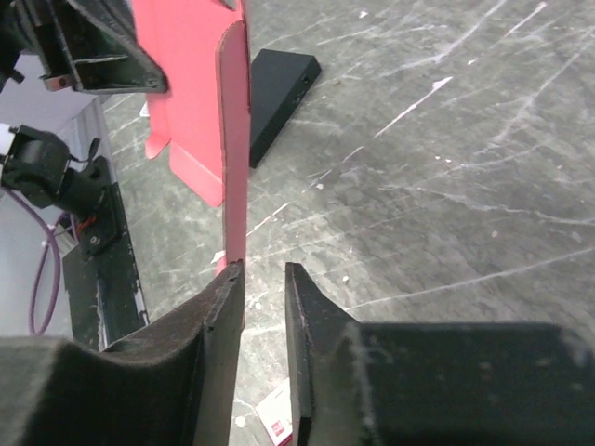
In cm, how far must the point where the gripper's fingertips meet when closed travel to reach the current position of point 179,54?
17.5

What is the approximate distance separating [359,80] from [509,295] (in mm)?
295

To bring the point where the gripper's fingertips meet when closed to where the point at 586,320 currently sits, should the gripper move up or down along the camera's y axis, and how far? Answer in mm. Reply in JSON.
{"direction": "down", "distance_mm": 49}

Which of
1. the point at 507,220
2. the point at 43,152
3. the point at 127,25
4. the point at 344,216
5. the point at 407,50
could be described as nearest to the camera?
the point at 127,25

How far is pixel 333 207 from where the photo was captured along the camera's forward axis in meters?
0.419

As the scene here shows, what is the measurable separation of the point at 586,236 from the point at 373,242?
6.40 inches

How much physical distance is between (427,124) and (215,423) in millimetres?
377

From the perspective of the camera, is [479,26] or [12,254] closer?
[479,26]

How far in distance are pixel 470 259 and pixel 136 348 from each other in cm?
31.4

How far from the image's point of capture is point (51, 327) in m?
0.543

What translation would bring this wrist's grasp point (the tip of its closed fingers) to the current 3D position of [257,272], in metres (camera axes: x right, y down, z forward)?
(-0.031, 0.035, 0.279)

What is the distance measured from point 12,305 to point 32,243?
10.9cm

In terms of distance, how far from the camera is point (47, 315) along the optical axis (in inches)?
21.16

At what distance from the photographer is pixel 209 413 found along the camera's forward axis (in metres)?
0.092

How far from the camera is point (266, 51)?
21.59 inches

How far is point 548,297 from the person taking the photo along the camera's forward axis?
299 mm

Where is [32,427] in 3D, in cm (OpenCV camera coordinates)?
(-2.2, 1.7, 3.2)

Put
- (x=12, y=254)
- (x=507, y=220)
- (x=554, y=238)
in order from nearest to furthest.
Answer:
(x=554, y=238) < (x=507, y=220) < (x=12, y=254)

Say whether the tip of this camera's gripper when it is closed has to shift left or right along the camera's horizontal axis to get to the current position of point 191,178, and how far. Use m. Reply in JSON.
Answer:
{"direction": "left", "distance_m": 0.068}

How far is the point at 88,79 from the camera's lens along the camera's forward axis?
297 mm

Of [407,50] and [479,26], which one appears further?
[407,50]

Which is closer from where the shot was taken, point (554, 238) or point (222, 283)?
point (222, 283)

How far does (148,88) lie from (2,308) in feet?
1.829

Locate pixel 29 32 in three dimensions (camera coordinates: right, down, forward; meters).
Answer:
(-0.199, -0.141, 0.287)

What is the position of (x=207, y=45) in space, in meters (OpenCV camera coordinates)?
(-0.053, -0.104, 0.234)

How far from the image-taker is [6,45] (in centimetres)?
35.0

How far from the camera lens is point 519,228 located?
0.329m
